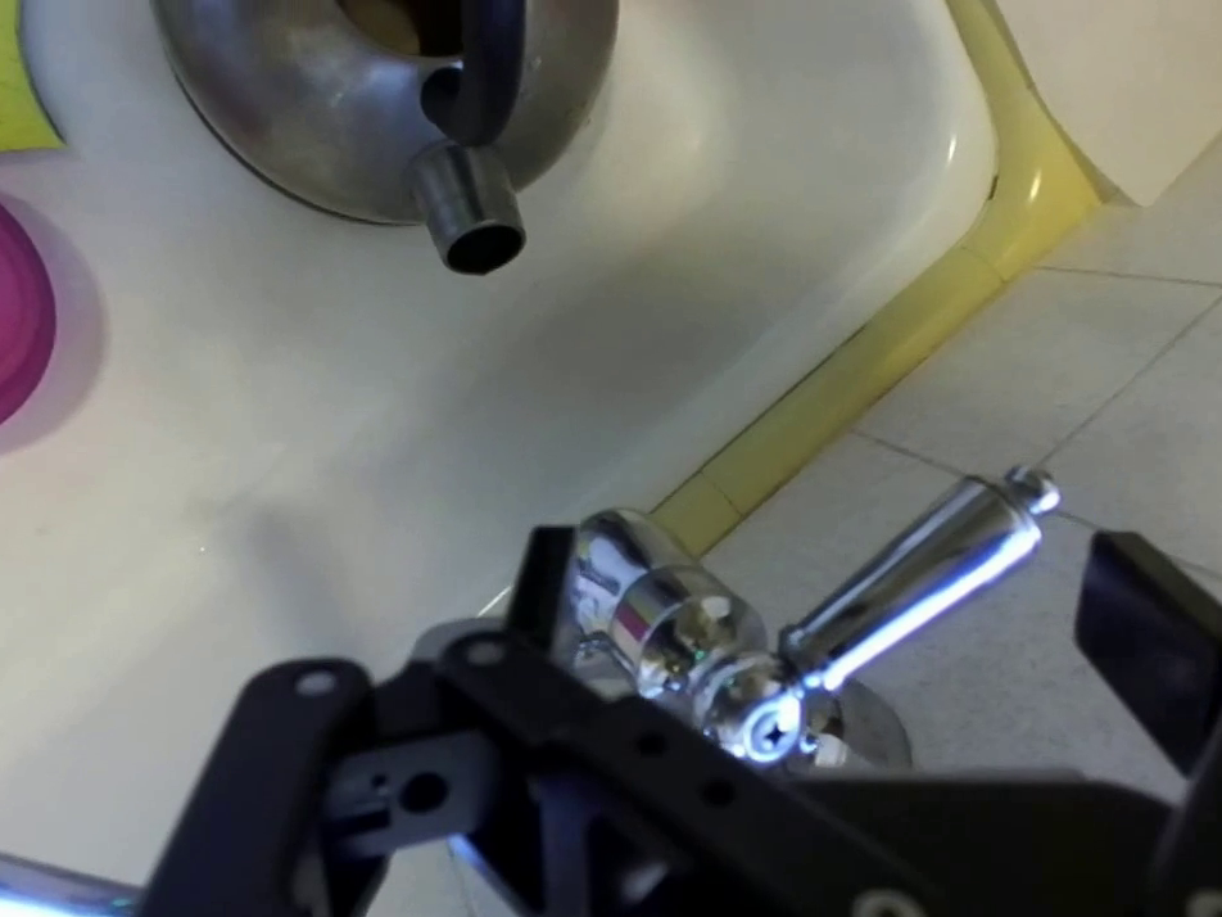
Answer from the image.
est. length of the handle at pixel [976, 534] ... 6.3 cm
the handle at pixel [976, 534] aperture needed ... 1.7 cm
